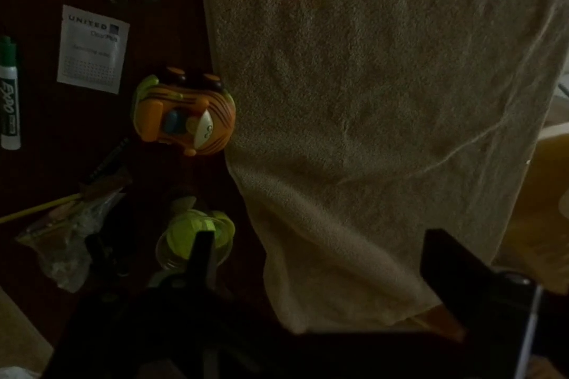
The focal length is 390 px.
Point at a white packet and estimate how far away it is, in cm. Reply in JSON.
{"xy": [93, 50], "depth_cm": 41.4}
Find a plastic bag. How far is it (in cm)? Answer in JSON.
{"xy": [72, 237], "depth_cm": 47.8}
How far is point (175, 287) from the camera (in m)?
0.111
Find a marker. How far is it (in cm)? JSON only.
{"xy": [8, 99], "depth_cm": 40.6}
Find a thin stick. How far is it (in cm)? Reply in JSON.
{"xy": [19, 213], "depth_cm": 49.2}
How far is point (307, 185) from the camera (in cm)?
60.3
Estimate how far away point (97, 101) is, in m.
0.446
